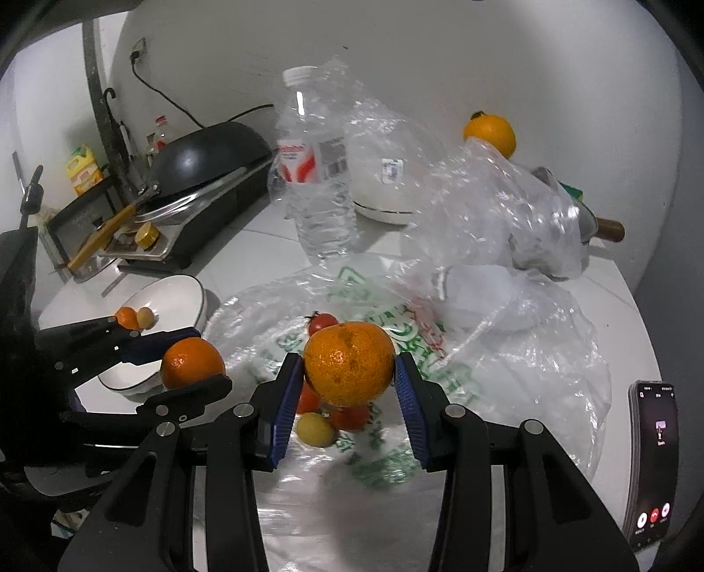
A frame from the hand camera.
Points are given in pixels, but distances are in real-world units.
* **the spot at (185, 89) / the spot at (556, 291) distance:** 96.7 centimetres
* **range to the spot at (574, 227):** 13.1 centimetres
* **farthest of the spot at (324, 163) and the spot at (552, 382):** The spot at (324, 163)
* **the spot at (556, 291) distance from lens:** 15.9 centimetres
* **range to the spot at (539, 196):** 14.4 centimetres
* **the spot at (530, 115) depth value:** 36.3 centimetres
* **measured distance the spot at (324, 163) to the spot at (574, 227):** 21.9 centimetres
